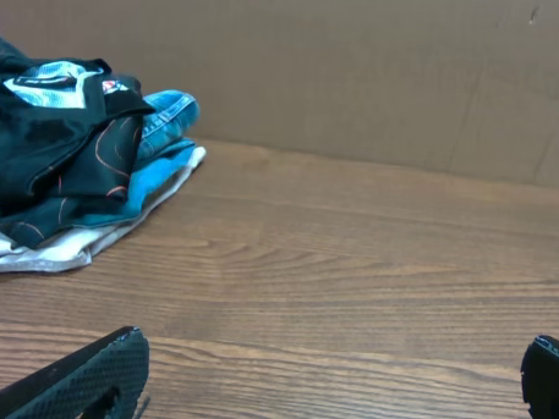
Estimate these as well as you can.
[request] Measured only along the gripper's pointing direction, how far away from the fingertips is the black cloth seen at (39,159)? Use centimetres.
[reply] About 22.7 centimetres along the axis.
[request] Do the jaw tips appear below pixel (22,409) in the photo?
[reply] No.
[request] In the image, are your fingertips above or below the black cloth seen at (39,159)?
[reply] The fingertips appear below the black cloth seen at (39,159) in the image.
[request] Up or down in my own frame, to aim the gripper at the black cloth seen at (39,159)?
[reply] Move the gripper down.
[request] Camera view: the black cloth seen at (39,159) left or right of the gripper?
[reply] Looks like left.
